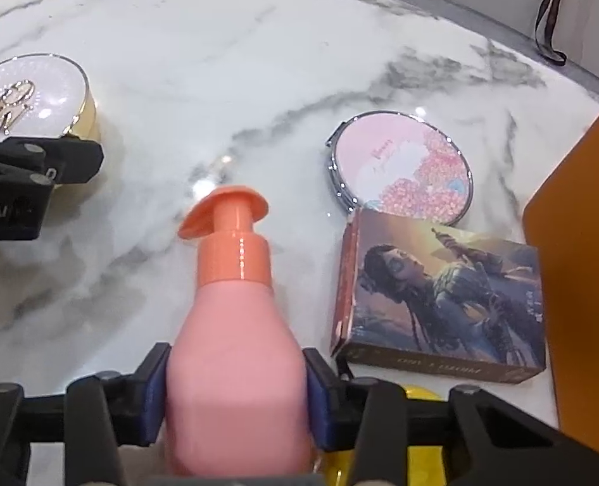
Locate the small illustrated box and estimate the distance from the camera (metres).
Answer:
(441, 292), 0.176 metres

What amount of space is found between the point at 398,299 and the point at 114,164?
5.59 inches

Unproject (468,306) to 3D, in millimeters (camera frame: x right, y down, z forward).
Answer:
(66, 24, 175)

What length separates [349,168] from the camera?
0.692 feet

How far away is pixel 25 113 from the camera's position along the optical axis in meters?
0.167

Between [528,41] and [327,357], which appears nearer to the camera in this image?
[327,357]

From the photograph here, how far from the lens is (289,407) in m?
0.107

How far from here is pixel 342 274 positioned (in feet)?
0.609

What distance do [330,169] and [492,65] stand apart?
17.1 cm

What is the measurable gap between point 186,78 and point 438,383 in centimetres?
20.0

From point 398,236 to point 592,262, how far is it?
0.086m

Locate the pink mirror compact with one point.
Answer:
(400, 168)

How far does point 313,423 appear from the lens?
107 mm

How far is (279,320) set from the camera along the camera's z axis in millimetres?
125

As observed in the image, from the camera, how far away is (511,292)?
18.1 centimetres

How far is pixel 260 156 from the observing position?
225 mm

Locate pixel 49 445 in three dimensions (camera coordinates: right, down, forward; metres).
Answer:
(-0.090, 0.076, 0.146)

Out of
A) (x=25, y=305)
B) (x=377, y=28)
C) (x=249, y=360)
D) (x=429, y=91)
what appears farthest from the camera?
(x=377, y=28)

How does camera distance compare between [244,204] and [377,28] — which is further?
[377,28]
